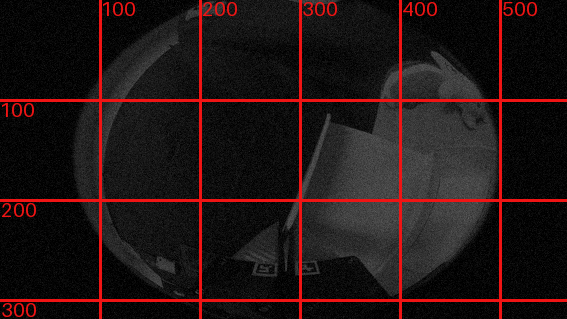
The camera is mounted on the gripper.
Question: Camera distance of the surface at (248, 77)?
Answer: The surface at (248, 77) is at a depth of 64.0 centimetres.

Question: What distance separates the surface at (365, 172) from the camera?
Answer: The surface at (365, 172) has a depth from the camera of 17.8 centimetres.

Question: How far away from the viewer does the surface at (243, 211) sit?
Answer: The surface at (243, 211) sits 70.1 centimetres from the camera.

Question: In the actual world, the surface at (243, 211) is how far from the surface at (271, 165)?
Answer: The surface at (243, 211) and the surface at (271, 165) are 31.4 centimetres apart.

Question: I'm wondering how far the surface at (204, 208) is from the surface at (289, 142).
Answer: The surface at (204, 208) lies at a distance from the surface at (289, 142) of about 59.4 centimetres.

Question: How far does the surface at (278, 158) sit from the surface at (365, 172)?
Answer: Measured in 3D, the distance from the surface at (365, 172) to the surface at (278, 158) is 58.4 centimetres.

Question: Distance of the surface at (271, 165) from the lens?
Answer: Seen from the camera, the surface at (271, 165) lies at a depth of 73.1 centimetres.

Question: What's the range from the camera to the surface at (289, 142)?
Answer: The distance from the camera to the surface at (289, 142) is 74.8 centimetres.

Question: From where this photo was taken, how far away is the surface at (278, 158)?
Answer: The camera is separated from the surface at (278, 158) by 74.0 centimetres.

